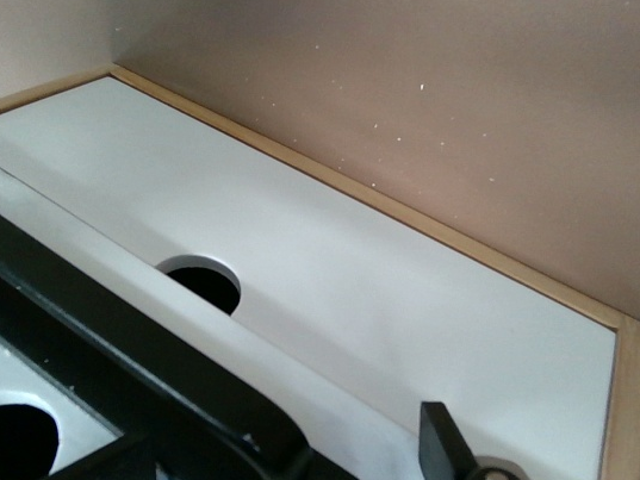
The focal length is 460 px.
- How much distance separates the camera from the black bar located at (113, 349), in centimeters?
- 12.6 centimeters.
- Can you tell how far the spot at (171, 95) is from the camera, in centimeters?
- 27.7 centimeters.
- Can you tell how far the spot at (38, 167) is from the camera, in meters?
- 0.224 meters.
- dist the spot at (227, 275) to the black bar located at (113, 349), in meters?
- 0.075 meters.
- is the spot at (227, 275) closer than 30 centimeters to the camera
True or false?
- True.
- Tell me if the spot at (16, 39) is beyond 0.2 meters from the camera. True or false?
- True.
